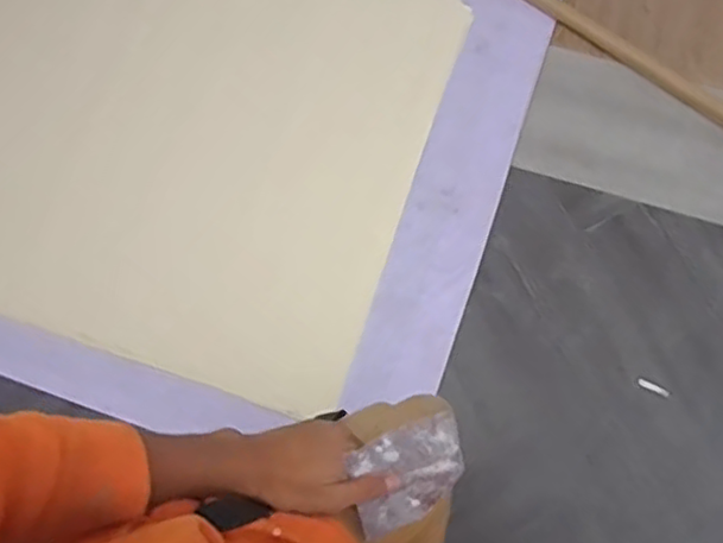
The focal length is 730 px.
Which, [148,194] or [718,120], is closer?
[718,120]

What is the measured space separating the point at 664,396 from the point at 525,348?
293 millimetres

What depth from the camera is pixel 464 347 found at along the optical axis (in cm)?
148.6

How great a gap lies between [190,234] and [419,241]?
2.897 ft

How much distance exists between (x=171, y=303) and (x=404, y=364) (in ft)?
3.350

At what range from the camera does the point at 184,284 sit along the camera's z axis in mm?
2242

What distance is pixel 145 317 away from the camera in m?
2.309

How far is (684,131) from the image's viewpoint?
157.5 cm

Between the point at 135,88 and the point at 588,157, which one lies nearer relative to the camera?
the point at 588,157

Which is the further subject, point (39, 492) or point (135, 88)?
point (135, 88)

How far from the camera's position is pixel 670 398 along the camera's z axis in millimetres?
1423

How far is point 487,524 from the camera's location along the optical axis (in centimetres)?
141.1

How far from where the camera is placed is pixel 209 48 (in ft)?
6.531

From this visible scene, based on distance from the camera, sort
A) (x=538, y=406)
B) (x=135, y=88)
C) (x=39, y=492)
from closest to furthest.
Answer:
1. (x=39, y=492)
2. (x=538, y=406)
3. (x=135, y=88)

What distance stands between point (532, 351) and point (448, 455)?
2.838 ft

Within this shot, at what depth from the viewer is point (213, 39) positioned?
6.464 feet

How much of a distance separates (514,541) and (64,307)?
1649 mm

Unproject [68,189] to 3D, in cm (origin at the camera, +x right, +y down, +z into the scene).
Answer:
(-86.8, -24.6, 225.0)

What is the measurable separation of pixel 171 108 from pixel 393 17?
0.676 m

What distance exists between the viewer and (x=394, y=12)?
181.3cm

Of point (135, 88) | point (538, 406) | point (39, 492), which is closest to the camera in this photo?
point (39, 492)

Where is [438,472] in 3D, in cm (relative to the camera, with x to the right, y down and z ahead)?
(6.9, 17.8, 65.0)

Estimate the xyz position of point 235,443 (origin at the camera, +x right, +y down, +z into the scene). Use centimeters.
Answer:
(-10.1, 13.9, 60.7)
